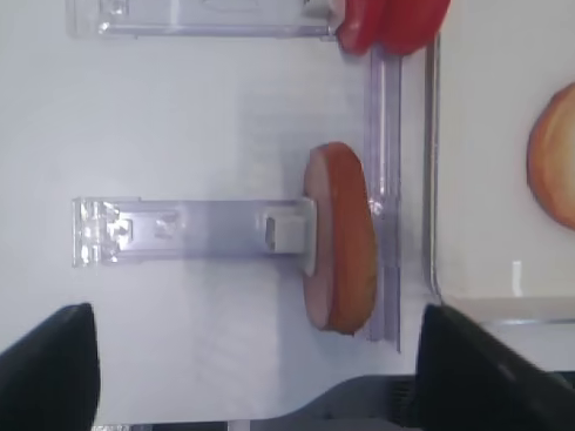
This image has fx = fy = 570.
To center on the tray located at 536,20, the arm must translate right.
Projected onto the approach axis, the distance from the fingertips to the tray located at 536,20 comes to 250 mm.
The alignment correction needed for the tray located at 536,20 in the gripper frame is 167 mm right and 40 mm up.
